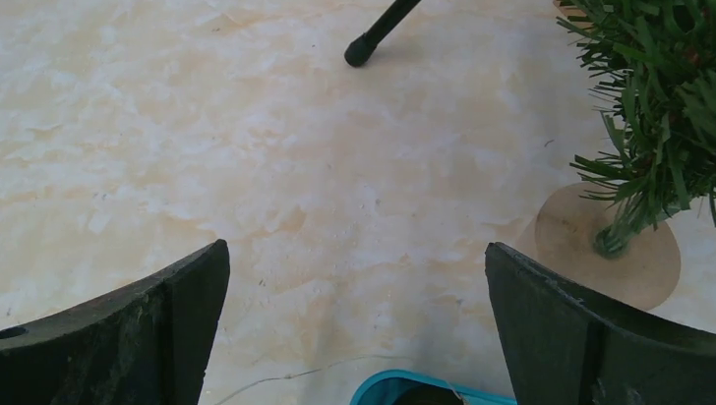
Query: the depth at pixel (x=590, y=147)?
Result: 0.302 m.
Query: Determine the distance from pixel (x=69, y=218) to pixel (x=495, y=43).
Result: 0.352 m.
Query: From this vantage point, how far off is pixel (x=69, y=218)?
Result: 0.296 m.
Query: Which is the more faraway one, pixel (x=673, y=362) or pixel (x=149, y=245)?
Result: Pixel (x=149, y=245).
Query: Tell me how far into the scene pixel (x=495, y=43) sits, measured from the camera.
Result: 0.353 m.
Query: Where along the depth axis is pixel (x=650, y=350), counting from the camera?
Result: 0.064 m.
